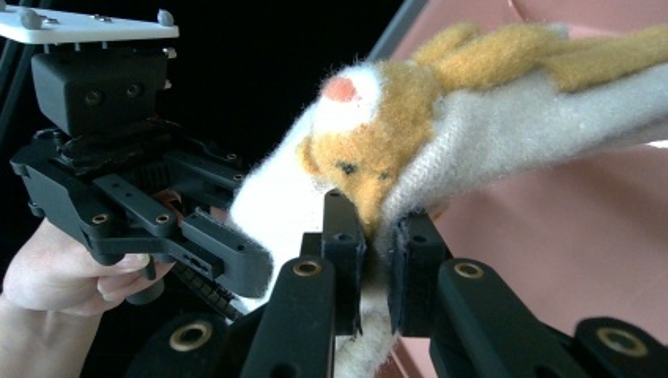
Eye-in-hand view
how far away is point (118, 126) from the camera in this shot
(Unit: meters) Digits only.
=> 0.174
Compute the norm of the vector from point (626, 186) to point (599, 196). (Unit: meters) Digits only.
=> 0.012
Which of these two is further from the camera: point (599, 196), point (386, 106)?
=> point (599, 196)
